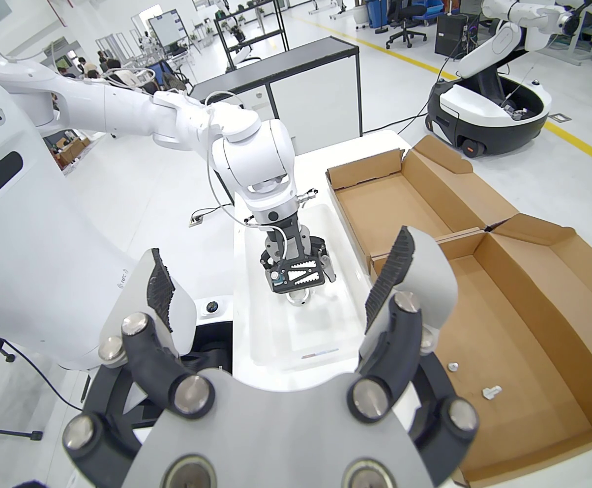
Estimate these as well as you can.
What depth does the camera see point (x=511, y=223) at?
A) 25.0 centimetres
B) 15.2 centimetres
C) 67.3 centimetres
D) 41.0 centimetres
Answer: D
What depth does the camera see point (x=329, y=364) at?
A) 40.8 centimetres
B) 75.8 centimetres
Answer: A
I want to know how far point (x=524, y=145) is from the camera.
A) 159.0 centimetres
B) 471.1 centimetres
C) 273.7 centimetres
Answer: A
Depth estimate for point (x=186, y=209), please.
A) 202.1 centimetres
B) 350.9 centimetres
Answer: A
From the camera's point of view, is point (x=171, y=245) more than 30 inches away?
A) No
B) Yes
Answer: B
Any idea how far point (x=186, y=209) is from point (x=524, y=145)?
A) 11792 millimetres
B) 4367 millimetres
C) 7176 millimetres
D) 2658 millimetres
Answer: D
